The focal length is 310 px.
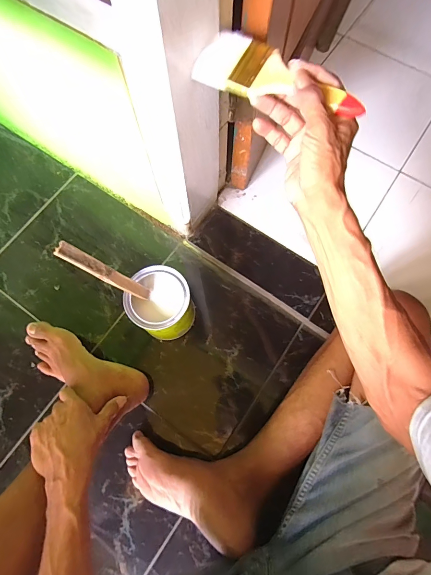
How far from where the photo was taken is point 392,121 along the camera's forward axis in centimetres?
70.0

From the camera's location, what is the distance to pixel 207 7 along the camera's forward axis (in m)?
0.308

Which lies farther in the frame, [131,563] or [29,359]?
[29,359]

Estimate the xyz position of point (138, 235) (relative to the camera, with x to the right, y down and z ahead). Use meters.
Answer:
(-0.165, -0.112, 0.666)

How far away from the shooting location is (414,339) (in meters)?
0.314

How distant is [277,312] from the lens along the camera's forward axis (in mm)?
609

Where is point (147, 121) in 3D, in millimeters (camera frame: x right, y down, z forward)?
(-85, -208, 389)

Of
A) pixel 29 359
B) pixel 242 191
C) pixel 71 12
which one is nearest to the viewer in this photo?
pixel 71 12

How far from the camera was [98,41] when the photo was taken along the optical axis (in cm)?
31.8

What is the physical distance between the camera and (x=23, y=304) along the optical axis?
62.0 centimetres

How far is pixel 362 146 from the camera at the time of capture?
72.0cm

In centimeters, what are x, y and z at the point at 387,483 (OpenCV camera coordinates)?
(22.4, 25.5, 40.3)

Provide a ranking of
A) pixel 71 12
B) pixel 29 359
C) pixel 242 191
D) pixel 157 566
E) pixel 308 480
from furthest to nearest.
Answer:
pixel 242 191 > pixel 29 359 > pixel 157 566 > pixel 308 480 > pixel 71 12

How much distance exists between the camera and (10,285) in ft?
2.070

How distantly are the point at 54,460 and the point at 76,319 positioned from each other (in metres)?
0.290

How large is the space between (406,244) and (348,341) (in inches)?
17.88

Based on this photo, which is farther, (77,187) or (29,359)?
(77,187)

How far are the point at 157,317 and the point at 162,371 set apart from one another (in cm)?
13.6

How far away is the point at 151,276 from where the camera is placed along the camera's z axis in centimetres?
53.1

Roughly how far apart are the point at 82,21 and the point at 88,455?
1.569 feet

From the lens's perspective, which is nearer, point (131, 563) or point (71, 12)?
point (71, 12)

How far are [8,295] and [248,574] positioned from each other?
62.0 centimetres

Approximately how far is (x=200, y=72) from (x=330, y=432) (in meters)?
0.505
